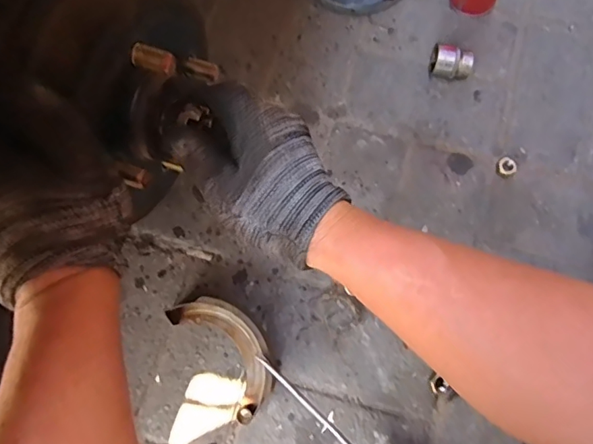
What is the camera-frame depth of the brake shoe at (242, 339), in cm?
52.8
